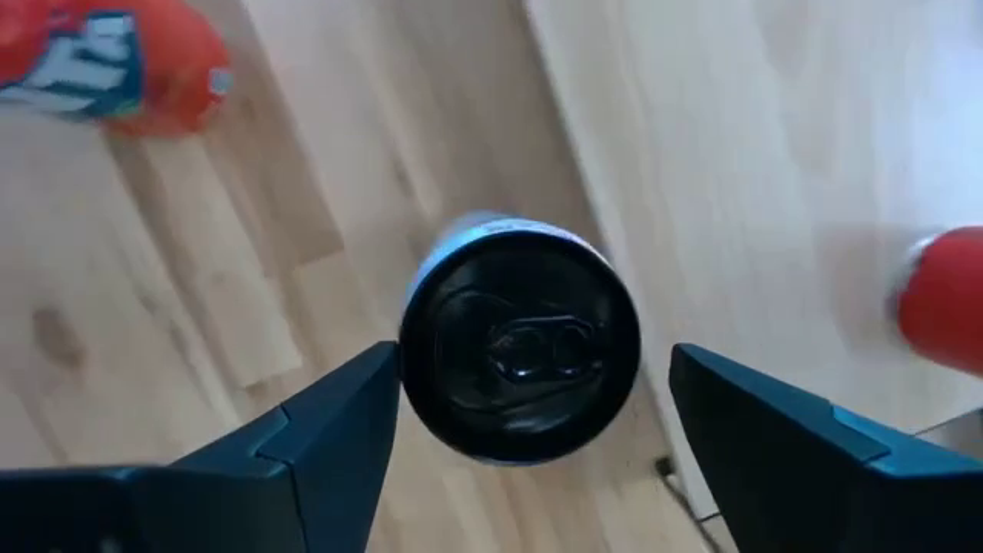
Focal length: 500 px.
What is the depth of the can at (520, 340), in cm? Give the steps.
Physical size ≈ 5.6 cm
Edges: (493, 461), (547, 224)
Size in the image = √((547 - 493)² + (461 - 224)²) = 243 px
Distance = focal length × physical size / size in the image = 500 × 5.6 / 243 = 11.5 cm
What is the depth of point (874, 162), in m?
0.23
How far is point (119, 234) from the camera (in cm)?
24.6
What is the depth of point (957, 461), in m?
0.06
